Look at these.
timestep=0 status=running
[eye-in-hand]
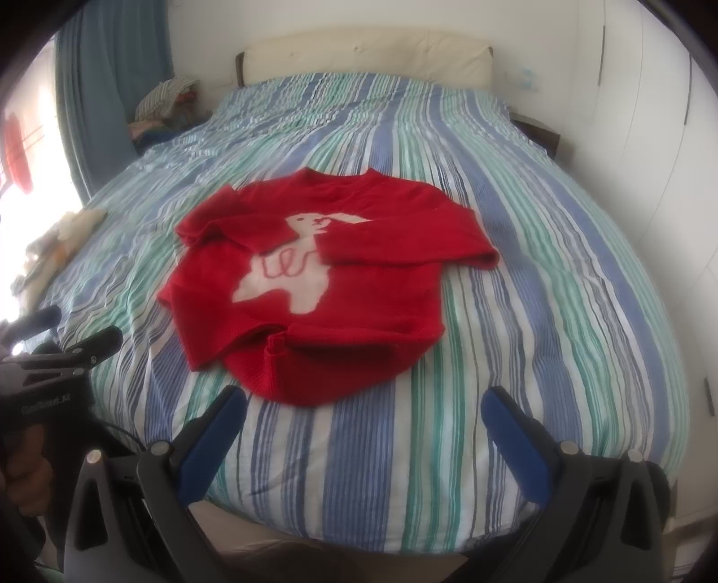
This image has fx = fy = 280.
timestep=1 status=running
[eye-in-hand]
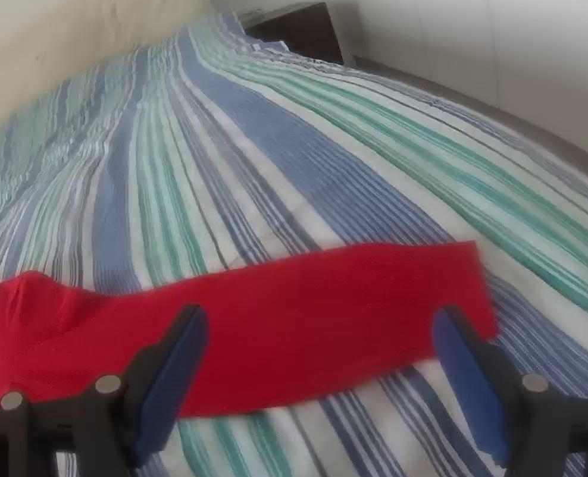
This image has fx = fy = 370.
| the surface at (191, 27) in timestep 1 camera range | 127.3 centimeters. |
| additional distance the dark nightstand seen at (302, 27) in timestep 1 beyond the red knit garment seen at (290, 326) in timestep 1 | 119.8 centimeters. |
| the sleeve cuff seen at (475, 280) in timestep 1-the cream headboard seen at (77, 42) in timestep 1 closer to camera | The sleeve cuff. |
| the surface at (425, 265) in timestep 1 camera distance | 19.0 centimeters. |
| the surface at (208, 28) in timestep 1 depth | 123.3 centimeters. |
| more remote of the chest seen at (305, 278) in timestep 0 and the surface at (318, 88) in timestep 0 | The surface at (318, 88) in timestep 0. |
